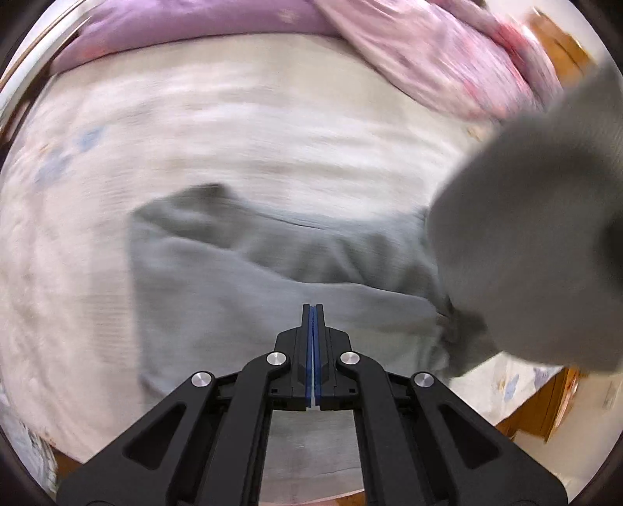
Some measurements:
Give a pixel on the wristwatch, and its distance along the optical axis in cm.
No wristwatch in view
Calculate the distance from point (307, 379) to point (157, 74). (in cm)
51.6
Estimate the camera's range to the bed sheet near (234, 129). (in cm)
28.6
